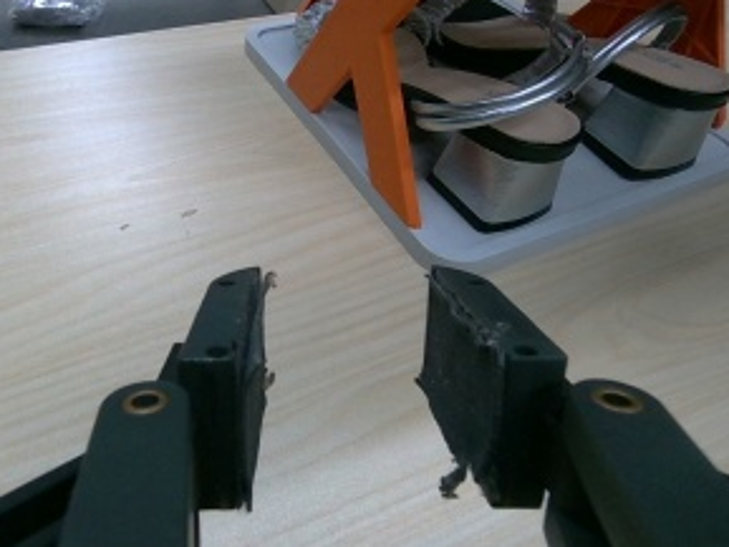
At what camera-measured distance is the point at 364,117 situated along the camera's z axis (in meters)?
0.277

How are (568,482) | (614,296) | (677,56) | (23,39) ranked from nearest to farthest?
(568,482)
(614,296)
(677,56)
(23,39)

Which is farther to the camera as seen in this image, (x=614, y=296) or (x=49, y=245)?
(x=614, y=296)

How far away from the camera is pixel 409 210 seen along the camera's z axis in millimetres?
272

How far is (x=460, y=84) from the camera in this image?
290 mm

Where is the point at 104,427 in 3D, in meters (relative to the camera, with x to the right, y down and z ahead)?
(-0.030, 0.018, 0.061)

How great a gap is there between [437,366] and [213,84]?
0.320 meters

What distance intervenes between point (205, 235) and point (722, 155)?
0.310 m

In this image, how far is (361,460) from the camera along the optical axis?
0.207m

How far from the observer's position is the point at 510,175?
0.264m

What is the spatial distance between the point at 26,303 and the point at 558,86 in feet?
0.800

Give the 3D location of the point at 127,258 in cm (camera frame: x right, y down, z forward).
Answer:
(-11.5, -0.7, 25.2)

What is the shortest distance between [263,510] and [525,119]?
0.202 metres

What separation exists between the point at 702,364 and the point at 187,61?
0.355m

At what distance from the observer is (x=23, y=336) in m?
0.216

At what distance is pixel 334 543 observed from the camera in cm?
18.5

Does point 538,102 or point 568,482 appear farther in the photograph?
point 538,102

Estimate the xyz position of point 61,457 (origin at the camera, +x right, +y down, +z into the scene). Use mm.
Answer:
(-110, 67, 186)

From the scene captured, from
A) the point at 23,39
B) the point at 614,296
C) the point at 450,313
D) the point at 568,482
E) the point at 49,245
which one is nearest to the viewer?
the point at 568,482

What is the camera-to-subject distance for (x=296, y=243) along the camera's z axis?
0.904ft

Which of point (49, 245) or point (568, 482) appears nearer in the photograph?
point (568, 482)

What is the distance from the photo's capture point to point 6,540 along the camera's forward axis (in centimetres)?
5.7
